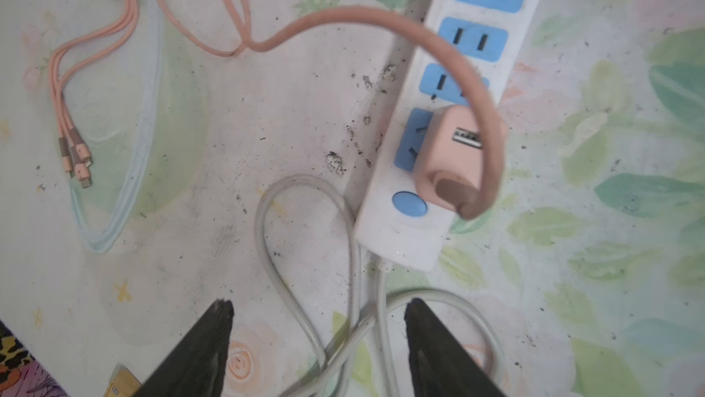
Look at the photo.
Q: Fingertips: closer than 30 millimeters to the pink plug at (444, 158)?
Options: Yes | No
A: No
Q: Could you tell me how far to the left or right the white power strip at (401, 228) is from the fingers?
Options: right 51 millimeters | left 51 millimeters
A: right 51 millimeters
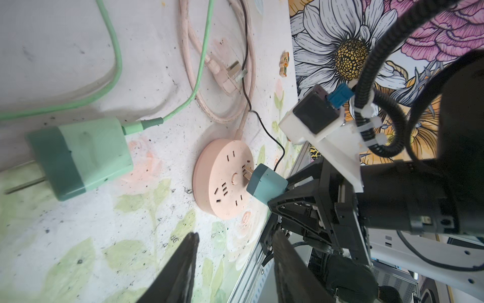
Q: Fingertips: closer than 200 millimeters to the socket at (222, 178)?
Options: Yes | No
A: Yes
Q: Could you tell me how far to the left or right the plug at (264, 182) is from the fingers?
Options: right 40 millimeters | left 40 millimeters
A: right 40 millimeters
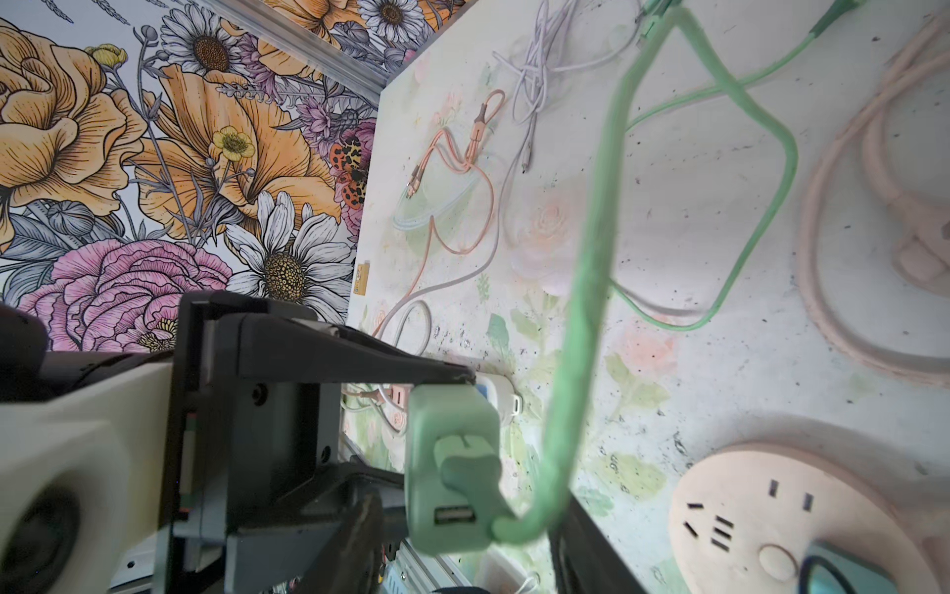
Q: Fingertips: closer than 84 millimeters to the round pink socket at (771, 514)?
Options: No | Yes
A: No
